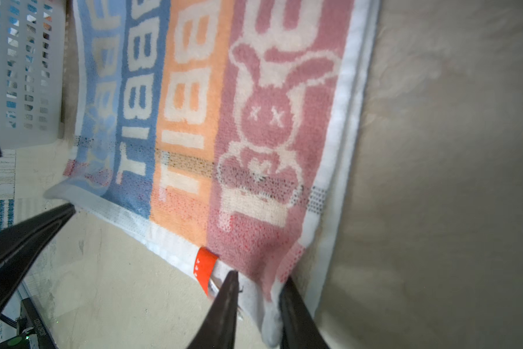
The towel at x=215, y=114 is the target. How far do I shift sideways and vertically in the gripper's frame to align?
2.3 centimeters to the left, then 6.4 centimeters up
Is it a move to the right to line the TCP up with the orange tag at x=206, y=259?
No
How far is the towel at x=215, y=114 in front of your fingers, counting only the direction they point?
About 5.3 centimeters
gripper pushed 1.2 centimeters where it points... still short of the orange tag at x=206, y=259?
Yes
